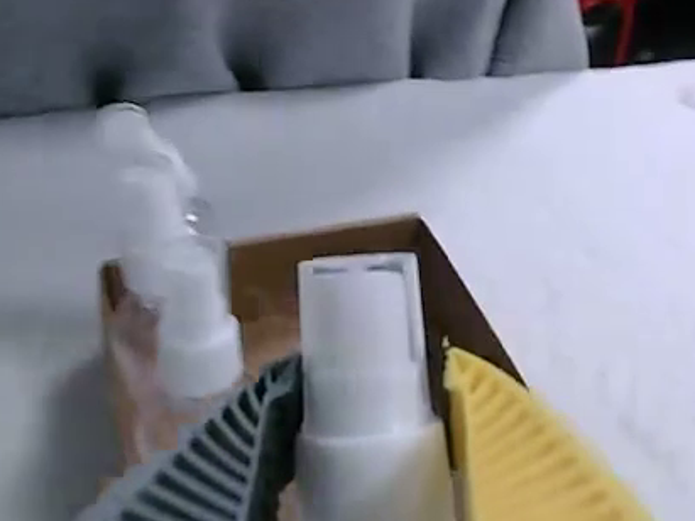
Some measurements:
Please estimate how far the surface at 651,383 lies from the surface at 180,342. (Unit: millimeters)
about 250 mm
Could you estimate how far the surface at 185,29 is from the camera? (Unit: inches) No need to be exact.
about 18 in
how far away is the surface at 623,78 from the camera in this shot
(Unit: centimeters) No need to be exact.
about 58 cm
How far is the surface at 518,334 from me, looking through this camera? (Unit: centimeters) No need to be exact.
about 39 cm
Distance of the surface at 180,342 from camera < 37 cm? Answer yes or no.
yes
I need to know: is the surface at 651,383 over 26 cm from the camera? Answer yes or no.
yes
